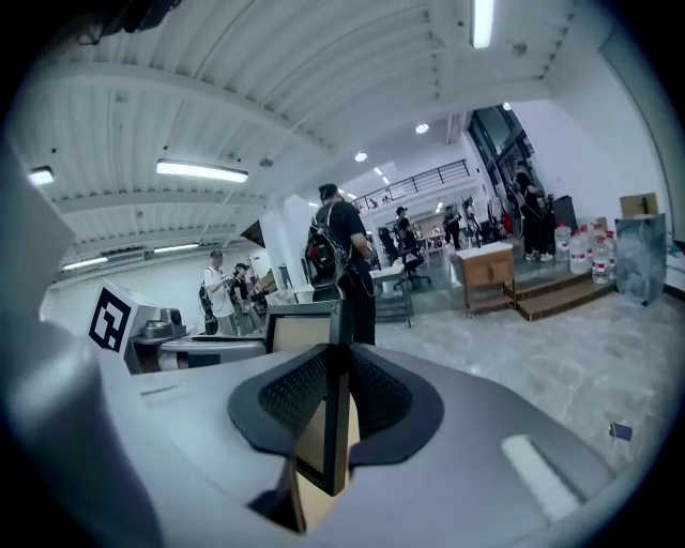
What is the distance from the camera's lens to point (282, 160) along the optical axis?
2308 millimetres

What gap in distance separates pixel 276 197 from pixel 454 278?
3.80 meters

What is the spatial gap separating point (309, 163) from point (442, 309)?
3326 mm

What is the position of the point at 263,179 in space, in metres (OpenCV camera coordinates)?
(-1.449, -1.702, 2.678)

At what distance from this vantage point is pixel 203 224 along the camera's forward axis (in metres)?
3.46

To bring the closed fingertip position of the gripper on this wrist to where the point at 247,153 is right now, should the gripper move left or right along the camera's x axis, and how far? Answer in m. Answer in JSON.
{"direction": "left", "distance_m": 1.345}

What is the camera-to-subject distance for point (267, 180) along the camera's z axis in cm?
275.7

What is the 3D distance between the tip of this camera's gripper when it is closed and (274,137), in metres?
2.65

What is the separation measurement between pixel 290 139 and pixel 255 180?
114.0 centimetres

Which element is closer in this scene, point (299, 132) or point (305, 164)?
point (299, 132)

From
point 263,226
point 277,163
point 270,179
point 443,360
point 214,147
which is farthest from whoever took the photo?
point 263,226

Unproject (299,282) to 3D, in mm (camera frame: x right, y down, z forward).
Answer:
(-869, 273, 3343)

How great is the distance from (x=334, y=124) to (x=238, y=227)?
3872mm

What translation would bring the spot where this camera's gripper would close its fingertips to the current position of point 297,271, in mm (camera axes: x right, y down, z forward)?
(-909, -6, 3247)

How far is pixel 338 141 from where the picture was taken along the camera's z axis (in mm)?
2240

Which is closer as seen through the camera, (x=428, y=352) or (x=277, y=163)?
(x=428, y=352)

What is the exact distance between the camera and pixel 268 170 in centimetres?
246.9

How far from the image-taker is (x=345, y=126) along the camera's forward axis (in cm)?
192.4

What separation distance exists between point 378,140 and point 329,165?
93.4 cm

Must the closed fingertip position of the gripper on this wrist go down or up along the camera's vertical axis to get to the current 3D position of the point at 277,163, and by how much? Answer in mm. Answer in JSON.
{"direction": "up", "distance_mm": 1843}

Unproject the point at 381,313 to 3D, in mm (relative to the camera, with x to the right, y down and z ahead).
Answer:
(646, 692, 2455)

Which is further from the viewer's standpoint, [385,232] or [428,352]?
[385,232]

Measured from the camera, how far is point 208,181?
206.9 cm

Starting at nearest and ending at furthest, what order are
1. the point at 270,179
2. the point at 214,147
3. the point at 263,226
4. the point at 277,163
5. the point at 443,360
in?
the point at 443,360 → the point at 214,147 → the point at 277,163 → the point at 270,179 → the point at 263,226

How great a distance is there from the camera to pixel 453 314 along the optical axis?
1.92 metres

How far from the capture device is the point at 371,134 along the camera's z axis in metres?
2.01

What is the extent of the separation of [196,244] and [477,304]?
6475 mm
